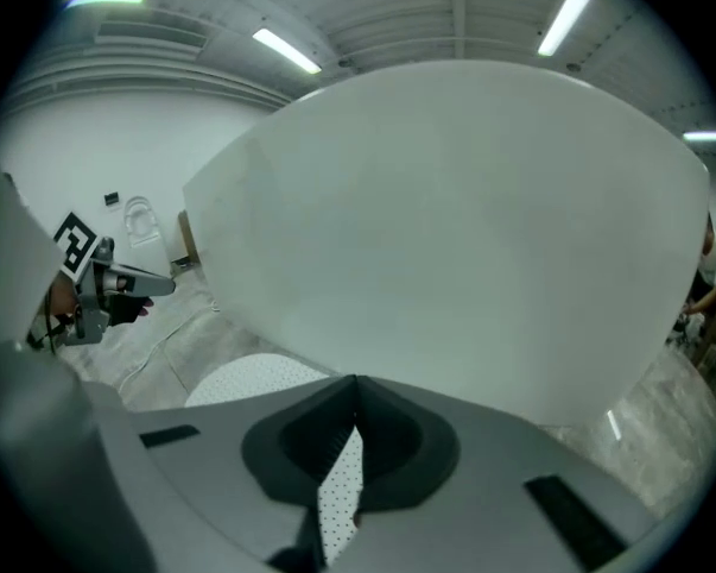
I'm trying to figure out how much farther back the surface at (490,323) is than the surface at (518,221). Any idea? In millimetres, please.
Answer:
73 millimetres behind.
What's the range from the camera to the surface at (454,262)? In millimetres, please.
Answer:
Approximately 279 millimetres.
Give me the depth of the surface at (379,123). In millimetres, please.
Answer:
That's 235 millimetres.
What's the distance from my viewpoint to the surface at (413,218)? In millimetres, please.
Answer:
I'd estimate 279 millimetres.
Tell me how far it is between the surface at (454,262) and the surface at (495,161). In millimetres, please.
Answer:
Somewhere around 173 millimetres.
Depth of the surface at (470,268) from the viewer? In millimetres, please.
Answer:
It's roughly 271 millimetres from the lens.
